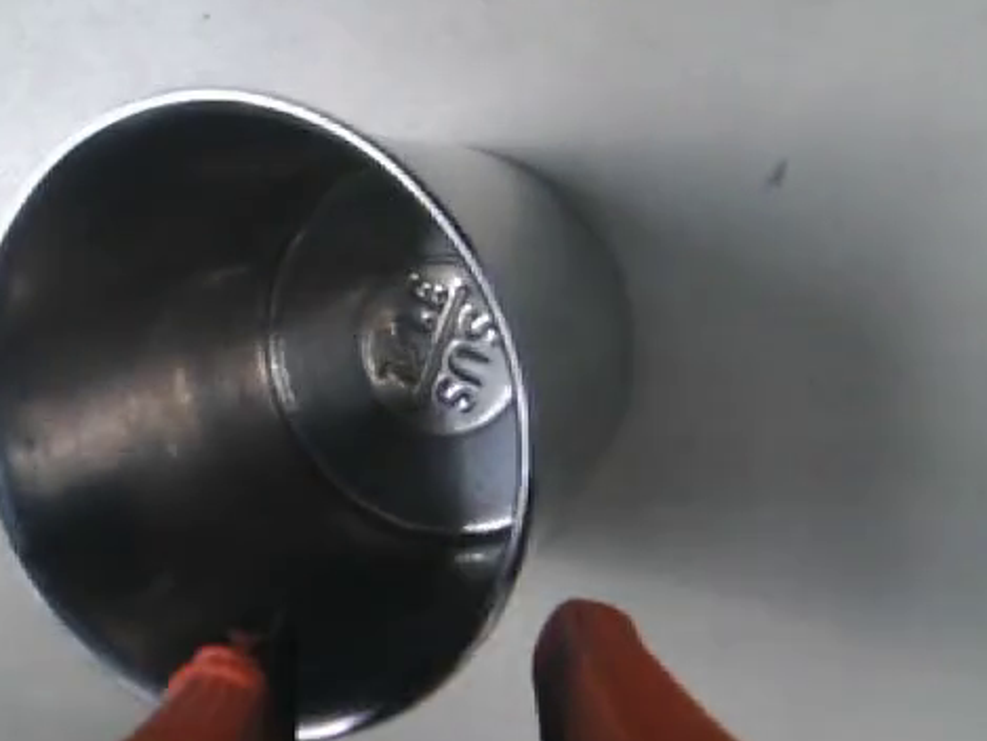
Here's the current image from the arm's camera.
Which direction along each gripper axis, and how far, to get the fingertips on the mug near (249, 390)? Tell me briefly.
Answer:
The mug near (249, 390) is 0.03 m to the left, 0.00 m up and 0.09 m forward.
